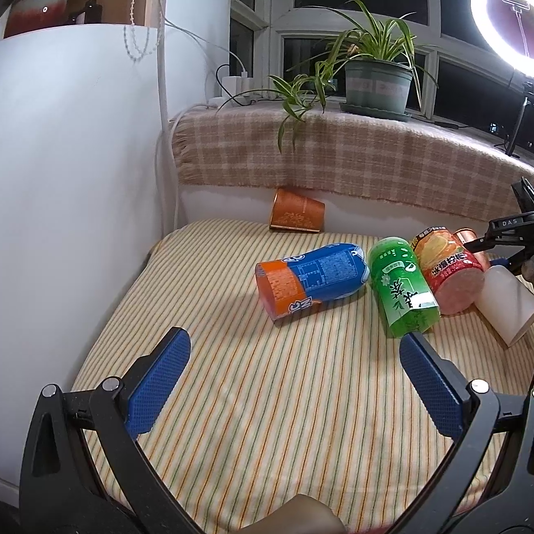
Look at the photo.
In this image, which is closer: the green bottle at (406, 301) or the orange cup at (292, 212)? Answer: The green bottle.
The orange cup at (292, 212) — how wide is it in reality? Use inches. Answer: About 2.3in.
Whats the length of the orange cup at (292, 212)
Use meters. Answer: About 0.084m.
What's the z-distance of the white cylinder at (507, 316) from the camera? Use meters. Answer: About 0.219m.
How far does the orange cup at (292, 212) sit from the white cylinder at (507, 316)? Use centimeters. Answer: About 34.5cm.
